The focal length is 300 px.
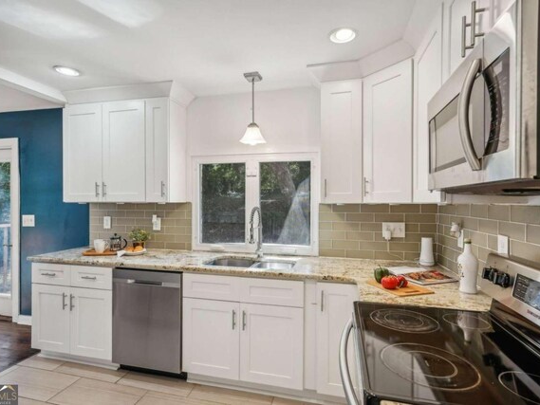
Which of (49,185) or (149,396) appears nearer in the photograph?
(149,396)

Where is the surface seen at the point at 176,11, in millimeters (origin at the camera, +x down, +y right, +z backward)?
(-1031, -509, -1607)

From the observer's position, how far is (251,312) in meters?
2.10

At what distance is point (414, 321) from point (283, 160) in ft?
5.90

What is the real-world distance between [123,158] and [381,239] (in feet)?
7.76

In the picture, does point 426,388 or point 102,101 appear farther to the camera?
point 102,101

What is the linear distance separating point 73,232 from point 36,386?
1.46 meters

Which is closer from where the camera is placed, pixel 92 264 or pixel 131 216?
pixel 92 264

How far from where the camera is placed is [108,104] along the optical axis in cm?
271

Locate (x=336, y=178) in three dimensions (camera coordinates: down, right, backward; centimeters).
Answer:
(-18, 50, -230)

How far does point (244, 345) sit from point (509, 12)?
215 centimetres

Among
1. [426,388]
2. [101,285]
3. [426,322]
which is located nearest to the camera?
[426,388]

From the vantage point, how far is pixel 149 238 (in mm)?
2883

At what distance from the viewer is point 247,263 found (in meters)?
2.67

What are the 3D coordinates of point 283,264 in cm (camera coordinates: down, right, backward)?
(52, 11, -253)

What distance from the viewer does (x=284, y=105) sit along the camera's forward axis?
8.91ft

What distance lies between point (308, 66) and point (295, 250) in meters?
1.51

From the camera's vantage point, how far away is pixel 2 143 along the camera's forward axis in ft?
10.5

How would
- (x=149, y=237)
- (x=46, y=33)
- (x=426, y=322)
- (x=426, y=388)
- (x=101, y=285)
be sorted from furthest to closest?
(x=149, y=237) → (x=101, y=285) → (x=46, y=33) → (x=426, y=322) → (x=426, y=388)

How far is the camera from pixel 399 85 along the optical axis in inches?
77.2

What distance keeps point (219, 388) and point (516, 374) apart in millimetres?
1928

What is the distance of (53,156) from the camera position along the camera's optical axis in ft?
10.2

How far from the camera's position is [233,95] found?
2.83m
